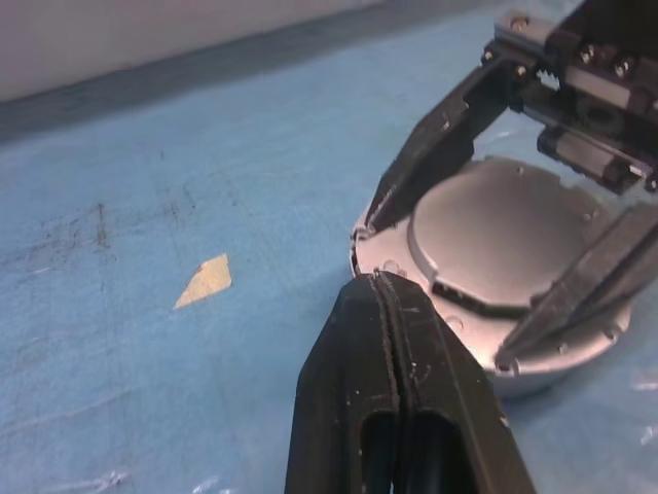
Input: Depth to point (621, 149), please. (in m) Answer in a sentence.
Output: The distance from the camera to point (621, 149) comes out to 0.137 m.
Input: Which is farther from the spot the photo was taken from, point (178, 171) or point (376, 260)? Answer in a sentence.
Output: Checking point (178, 171) against point (376, 260), the farther from the camera turns out to be point (178, 171).
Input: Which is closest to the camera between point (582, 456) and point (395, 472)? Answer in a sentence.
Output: Looking at point (582, 456) and point (395, 472), the camera sits closer to point (395, 472).
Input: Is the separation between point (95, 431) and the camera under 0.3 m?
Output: Yes.
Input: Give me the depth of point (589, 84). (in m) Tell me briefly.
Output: Measured from the camera, point (589, 84) is 0.130 m away.
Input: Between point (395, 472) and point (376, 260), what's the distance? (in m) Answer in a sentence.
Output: A straight line from point (395, 472) to point (376, 260) would be 0.085 m long.
